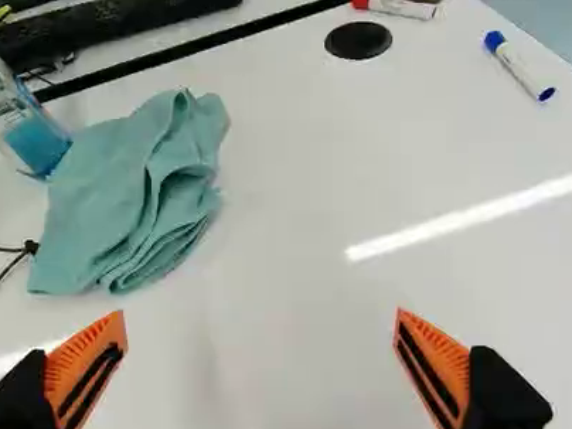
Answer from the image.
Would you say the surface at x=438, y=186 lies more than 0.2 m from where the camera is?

Yes.

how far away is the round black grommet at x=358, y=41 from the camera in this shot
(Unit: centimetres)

49.8 cm.

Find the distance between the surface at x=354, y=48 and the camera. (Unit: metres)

0.490 m.

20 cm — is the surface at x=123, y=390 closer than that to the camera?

No.

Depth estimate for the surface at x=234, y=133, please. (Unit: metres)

0.416 m.

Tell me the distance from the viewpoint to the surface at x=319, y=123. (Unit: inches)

16.3 in.

